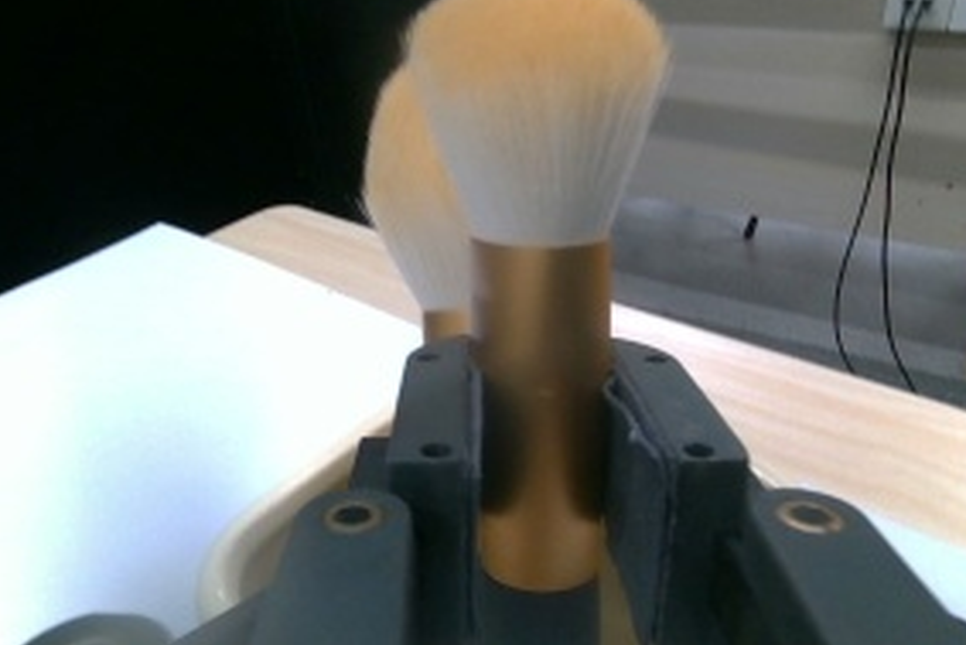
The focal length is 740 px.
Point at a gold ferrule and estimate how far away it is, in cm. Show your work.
Pixel: (544, 288)
Edge pixels: (541, 250), (541, 588)
Size in pixels = 588 − 250 = 338 px
True size ≈ 4.4 cm
Depth = focal length × true size / size in pixels = 740 × 4.4 / 338 = 9.6 cm
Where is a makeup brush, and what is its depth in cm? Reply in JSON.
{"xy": [407, 196], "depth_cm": 11.4}
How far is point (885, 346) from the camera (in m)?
1.402
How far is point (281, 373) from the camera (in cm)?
35.5
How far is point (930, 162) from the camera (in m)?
1.160
